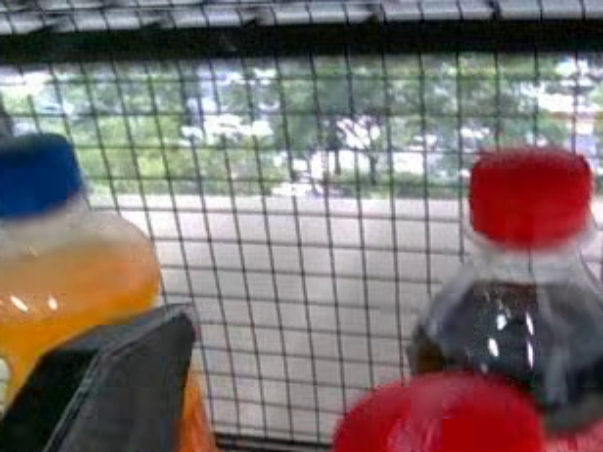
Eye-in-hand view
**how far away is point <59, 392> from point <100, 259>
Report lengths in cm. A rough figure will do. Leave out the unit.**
17

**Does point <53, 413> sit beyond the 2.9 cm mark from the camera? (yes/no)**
yes

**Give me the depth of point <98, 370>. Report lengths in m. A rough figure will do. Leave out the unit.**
0.07

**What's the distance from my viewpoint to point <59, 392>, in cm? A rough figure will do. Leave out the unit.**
7

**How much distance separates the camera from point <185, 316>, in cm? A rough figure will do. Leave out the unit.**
10

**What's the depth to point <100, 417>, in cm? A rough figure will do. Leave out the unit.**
7

